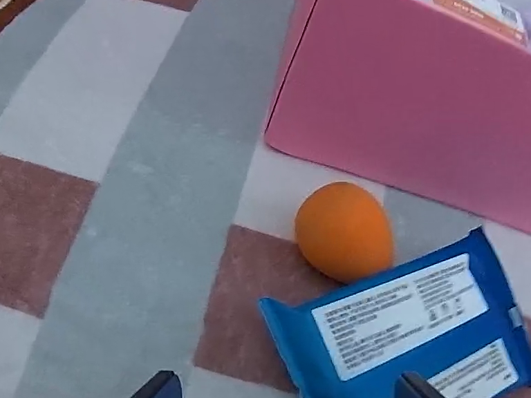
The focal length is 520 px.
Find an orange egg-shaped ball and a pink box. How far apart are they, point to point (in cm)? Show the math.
Orange egg-shaped ball: at (344, 239), depth ~ 21.2 cm
Pink box: at (473, 125), depth ~ 21.7 cm
Difference in the image plane ~ 8.0 cm
Depth difference = 21.7 - 21.2 = 0.5 cm
Straight-line distance = sqrt(difference in the image plane**2 + depth difference**2) = sqrt(8.0**2 + 0.5**2) = 8.0 cm
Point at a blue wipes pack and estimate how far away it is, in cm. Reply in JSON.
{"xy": [402, 357], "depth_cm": 20.0}
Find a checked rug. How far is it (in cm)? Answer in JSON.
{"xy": [16, 222], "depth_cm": 20.5}
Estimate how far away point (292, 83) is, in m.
0.21
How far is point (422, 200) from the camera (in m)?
0.27
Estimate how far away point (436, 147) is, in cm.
23.5
